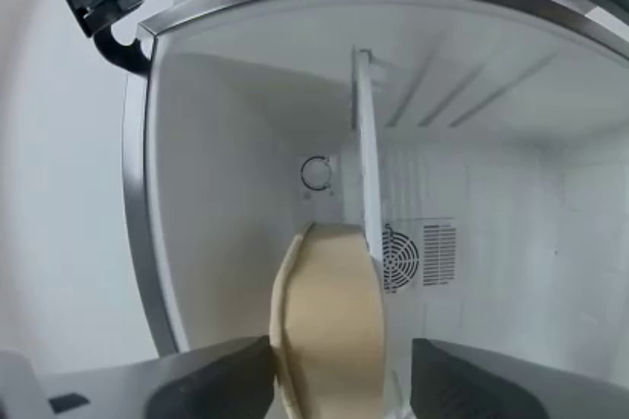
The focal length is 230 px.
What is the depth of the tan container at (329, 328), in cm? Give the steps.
Physical span ≈ 4.8 cm
Edge pixels: (270, 330), (384, 330)
Apparent span = 384 − 270 = 114 px
Depth = focal length × physical span ÷ apparent span = 230 × 4.8 ÷ 114 = 9.7 cm
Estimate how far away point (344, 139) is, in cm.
29.5
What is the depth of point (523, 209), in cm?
28.8
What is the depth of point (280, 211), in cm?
26.7
